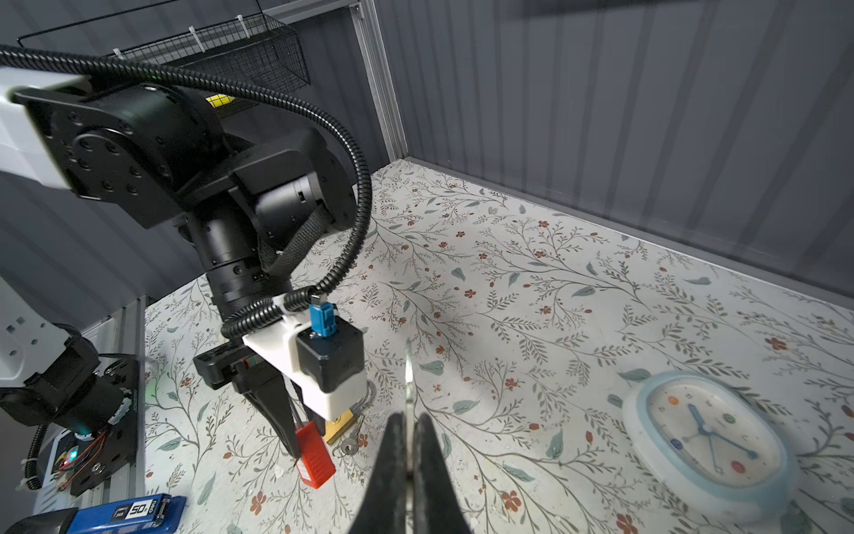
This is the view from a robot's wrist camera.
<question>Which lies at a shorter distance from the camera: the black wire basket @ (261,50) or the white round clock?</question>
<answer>white round clock</answer>
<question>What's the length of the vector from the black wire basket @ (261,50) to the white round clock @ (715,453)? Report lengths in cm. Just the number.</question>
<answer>88.4</answer>
